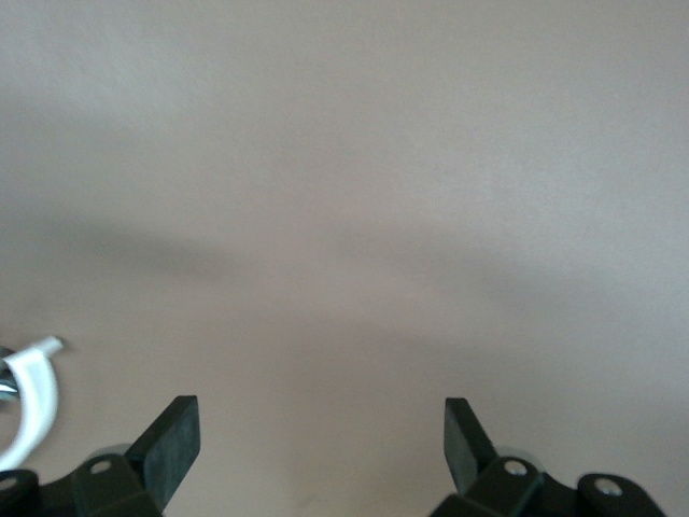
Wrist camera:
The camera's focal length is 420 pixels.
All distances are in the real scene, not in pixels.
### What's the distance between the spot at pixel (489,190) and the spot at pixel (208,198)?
About 22.9 centimetres.

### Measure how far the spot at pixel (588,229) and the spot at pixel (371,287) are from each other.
About 20.0 centimetres.

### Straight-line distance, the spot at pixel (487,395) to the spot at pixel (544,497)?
About 32.2 centimetres.

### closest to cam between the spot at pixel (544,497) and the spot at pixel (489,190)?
The spot at pixel (544,497).

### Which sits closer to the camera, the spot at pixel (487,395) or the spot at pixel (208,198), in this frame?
The spot at pixel (208,198).

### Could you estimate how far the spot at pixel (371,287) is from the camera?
About 35.8 centimetres.

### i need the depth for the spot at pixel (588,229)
About 36.9 centimetres.

